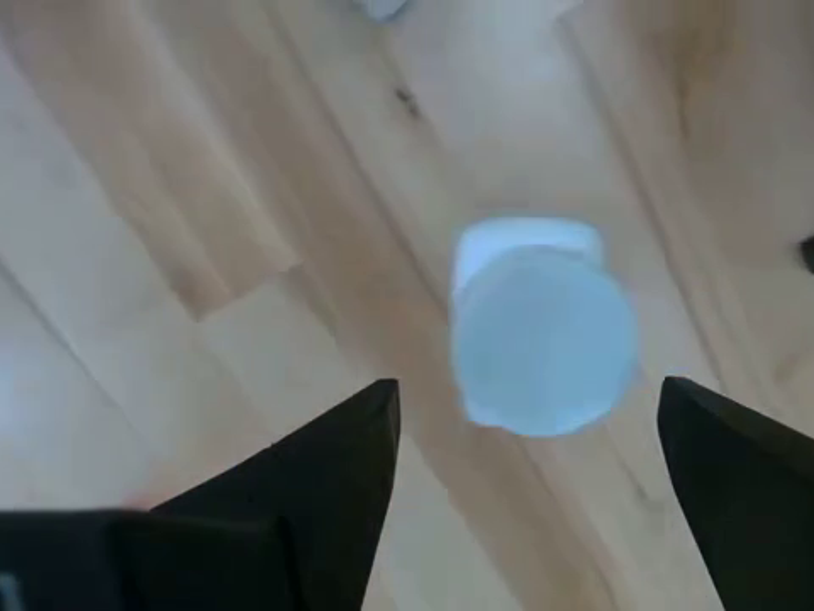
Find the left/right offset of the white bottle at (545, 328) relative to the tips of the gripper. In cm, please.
0.2 cm right
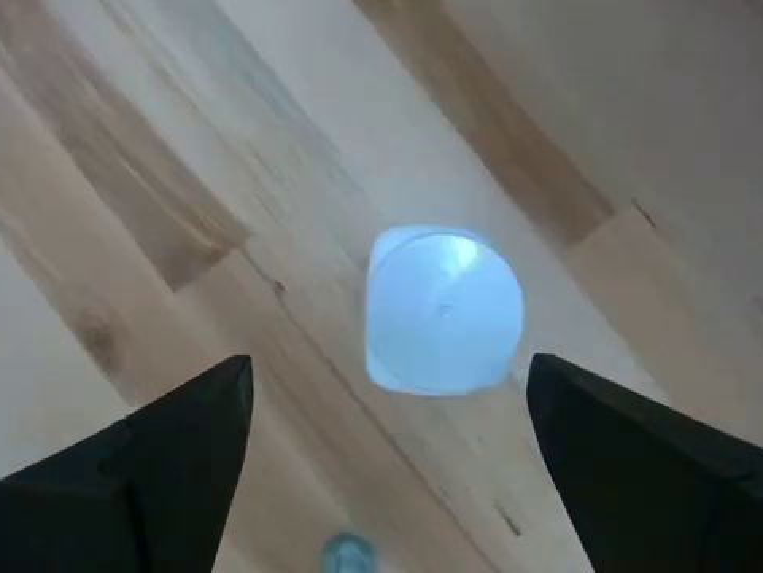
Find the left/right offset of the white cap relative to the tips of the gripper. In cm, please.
1.3 cm right
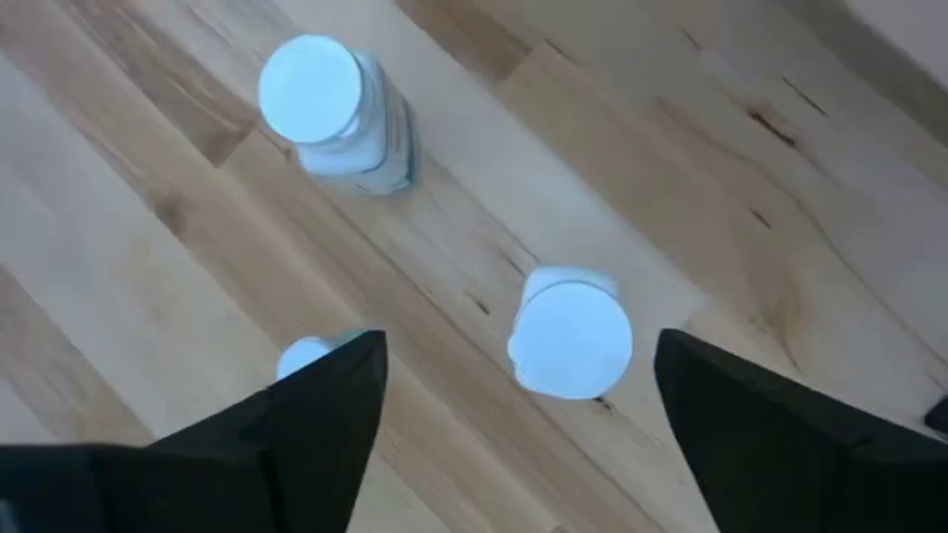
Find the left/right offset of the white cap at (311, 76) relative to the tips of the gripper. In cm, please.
7.1 cm left
